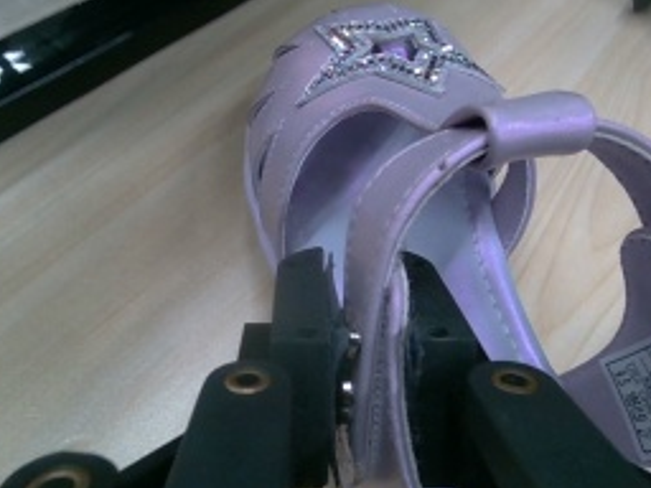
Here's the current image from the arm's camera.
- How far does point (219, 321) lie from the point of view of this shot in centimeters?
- about 14.9 cm
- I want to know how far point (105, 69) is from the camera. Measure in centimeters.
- about 19.0 cm
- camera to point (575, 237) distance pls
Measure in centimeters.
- about 18.4 cm
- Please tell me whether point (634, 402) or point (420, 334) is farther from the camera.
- point (634, 402)
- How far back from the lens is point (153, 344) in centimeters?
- about 14.3 cm
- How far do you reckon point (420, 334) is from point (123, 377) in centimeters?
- about 8.9 cm
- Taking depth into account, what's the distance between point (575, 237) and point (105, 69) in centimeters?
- about 17.0 cm
